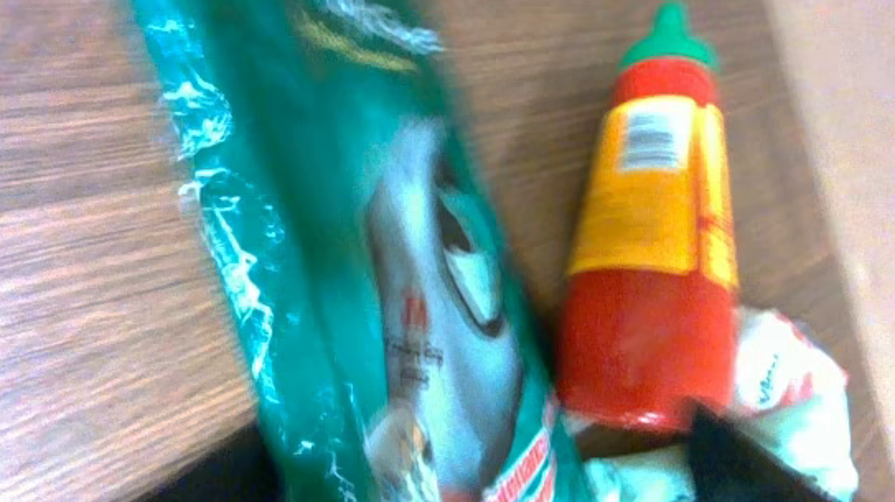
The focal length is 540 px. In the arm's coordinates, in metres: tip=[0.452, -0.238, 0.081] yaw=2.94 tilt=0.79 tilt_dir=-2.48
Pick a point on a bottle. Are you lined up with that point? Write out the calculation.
Bottle: pixel (648, 311)
Going straight down, the gripper lands at: (337, 368)
Error right in the picture ~ 0.081 m
Error up in the picture ~ 0.019 m
Picture right, in the arm's axes = (cos(yaw), sin(yaw)) = (cos(2.94), sin(2.94)) = (-0.980, 0.200)
Picture up, in the arm's axes = (-sin(yaw), cos(yaw)) = (-0.200, -0.980)
Move = error right * picture right + error up * picture up = 0.081 * (-0.980, 0.200) + 0.019 * (-0.200, -0.980) = (-0.083, -0.002) m
New position = tip + move = (0.452, -0.238) + (-0.083, -0.002) = (0.369, -0.240) m
Length of the move = sqrt((-0.083)**2 + (-0.002)**2) = 0.083 m
Lined up (within 0.02 m)? 0.083 >= 0.02, so no
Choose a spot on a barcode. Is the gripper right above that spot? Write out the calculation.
Barcode: pixel (648, 152)
Going straight down, the gripper lands at: (337, 368)
Error right in the picture ~ 0.095 m
Error up in the picture ~ 0.075 m
Picture right, in the arm's axes = (cos(yaw), sin(yaw)) = (cos(2.94), sin(2.94)) = (-0.980, 0.200)
Picture up, in the arm's axes = (-sin(yaw), cos(yaw)) = (-0.200, -0.980)
Move = error right * picture right + error up * picture up = 0.095 * (-0.980, 0.200) + 0.075 * (-0.200, -0.980) = (-0.108, -0.054) m
New position = tip + move = (0.452, -0.238) + (-0.108, -0.054) = (0.344, -0.292) m
Length of the move = sqrt((-0.108)**2 + (-0.054)**2) = 0.121 m
Lined up (within 0.02 m)? 0.121 >= 0.02, so no
